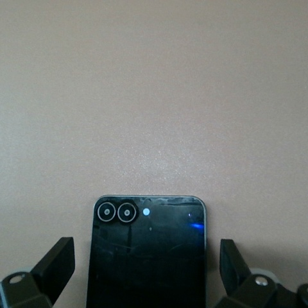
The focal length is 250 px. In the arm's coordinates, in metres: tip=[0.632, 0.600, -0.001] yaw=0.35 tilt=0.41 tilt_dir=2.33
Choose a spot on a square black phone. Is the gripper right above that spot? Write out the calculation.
Square black phone: pixel (148, 257)
Spot straight below the gripper: (149, 245)
Error right in the picture ≈ 0.000 m
Error up in the picture ≈ -0.008 m
Picture right, in the arm's axes = (cos(yaw), sin(yaw)) = (cos(0.35), sin(0.35)) = (0.939, 0.343)
Picture up, in the arm's axes = (-sin(yaw), cos(yaw)) = (-0.343, 0.939)
Move = error right × picture right + error up × picture up = 0.000 × (0.939, 0.343) + (-0.008) × (-0.343, 0.939) = (0.003, -0.008) m
Target = tip + move = (0.632, 0.600) + (0.003, -0.008) = (0.635, 0.592) m
Distance to move = √(0.003² + (-0.008)²) = 0.009 m
Lined up (within 0.02 m)? 0.009 < 0.02, so yes
